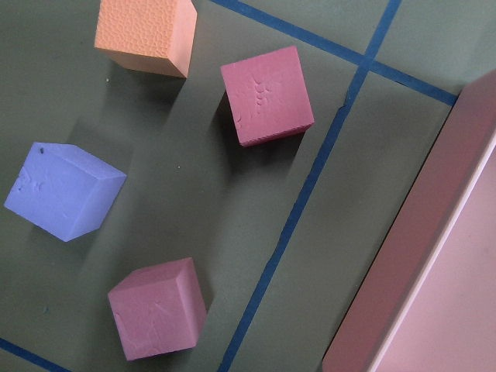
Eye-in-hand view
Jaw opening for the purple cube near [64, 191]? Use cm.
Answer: Looks like 7.9 centimetres.
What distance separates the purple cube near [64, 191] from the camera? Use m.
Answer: 0.286 metres, roughly.
